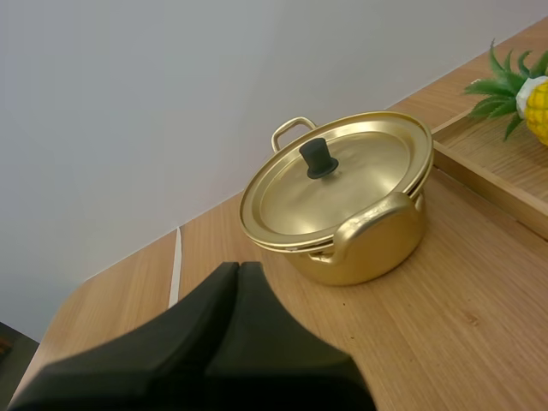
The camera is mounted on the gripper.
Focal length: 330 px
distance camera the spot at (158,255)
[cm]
47.7 cm.
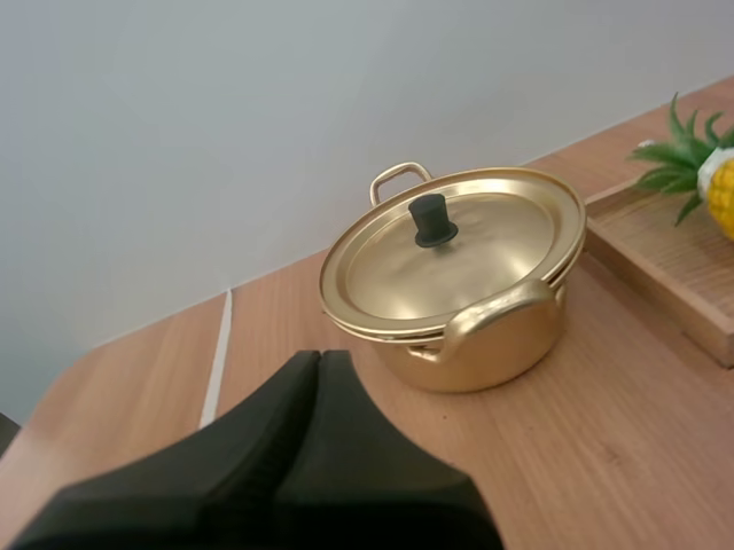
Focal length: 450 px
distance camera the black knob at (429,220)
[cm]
26.7 cm.
